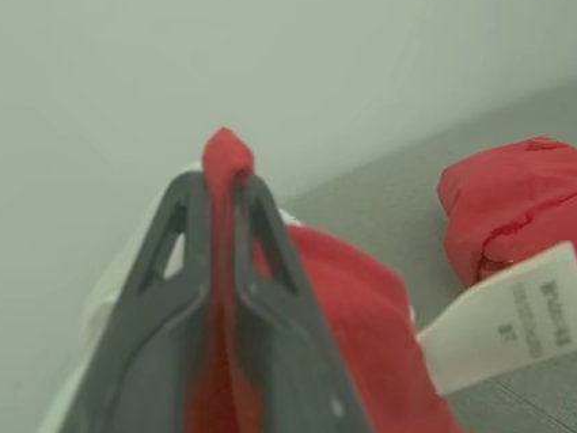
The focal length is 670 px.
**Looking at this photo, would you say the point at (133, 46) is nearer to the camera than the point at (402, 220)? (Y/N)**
Y

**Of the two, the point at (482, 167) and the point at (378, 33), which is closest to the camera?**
The point at (482, 167)

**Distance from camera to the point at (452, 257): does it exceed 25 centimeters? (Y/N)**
Y

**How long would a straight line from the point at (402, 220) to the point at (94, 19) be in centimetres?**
About 32.8 centimeters

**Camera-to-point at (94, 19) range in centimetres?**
About 50.4 centimeters

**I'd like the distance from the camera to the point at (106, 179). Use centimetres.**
About 57.0 centimeters

